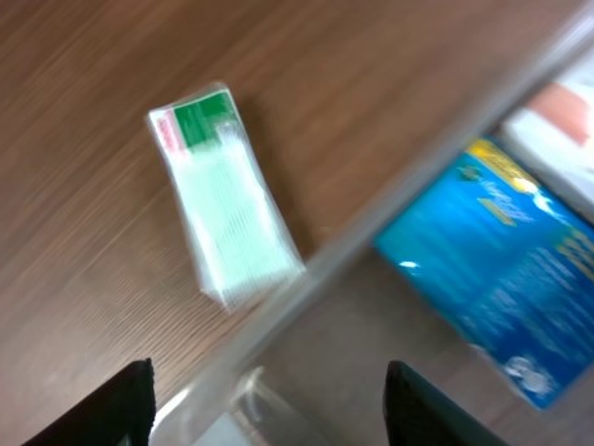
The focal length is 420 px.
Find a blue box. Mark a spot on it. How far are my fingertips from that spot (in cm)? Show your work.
Where the fingertips would meet: pixel (267, 381), depth: about 9.5 cm
Blue box: pixel (528, 279), depth: about 19.9 cm
Ahead = object depth - fingertip depth = 19.9 - 9.5 = 10.4 cm
Right of the fingertips: about 12.4 cm
Down from the fingertips: about -1.2 cm
Total distance = sqrt(ahead^2 + right^2 + down^2) = sqrt(10.4^2 + 12.4^2 + (-1.2)^2) = 16.2 cm
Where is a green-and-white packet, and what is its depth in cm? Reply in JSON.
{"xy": [219, 193], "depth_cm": 24.3}
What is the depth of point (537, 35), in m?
0.247
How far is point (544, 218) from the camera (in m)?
0.201
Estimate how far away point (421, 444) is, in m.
0.073
